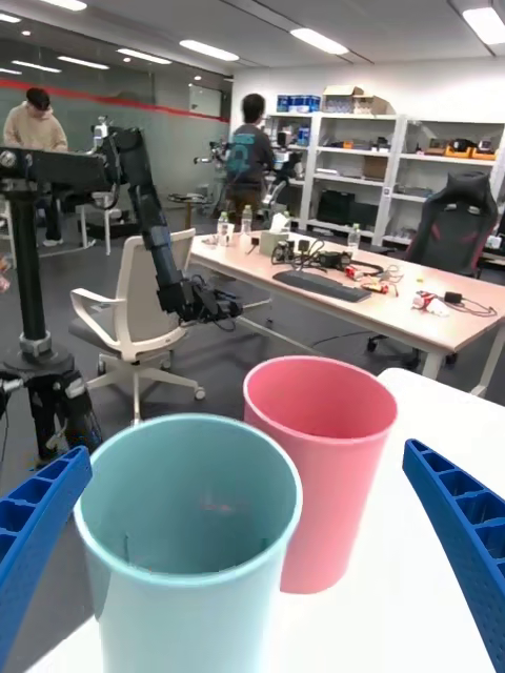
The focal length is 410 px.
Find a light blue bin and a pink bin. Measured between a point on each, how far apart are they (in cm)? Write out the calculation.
Light blue bin: pixel (189, 548), depth ≈ 40.2 cm
Pink bin: pixel (322, 462), depth ≈ 37.1 cm
Gap in the image plane ≈ 15.6 cm
Depth gap = 40.2 - 37.1 = 3.1 cm
Distance = sqrt(gap in the image plane^2 + depth gap^2) = sqrt(15.6^2 + 3.1^2) = 15.9 cm
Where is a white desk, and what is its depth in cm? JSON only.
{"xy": [420, 620], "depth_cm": 44.1}
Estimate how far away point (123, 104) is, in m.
6.671
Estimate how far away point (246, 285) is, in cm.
428.0
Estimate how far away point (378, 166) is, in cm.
669.4
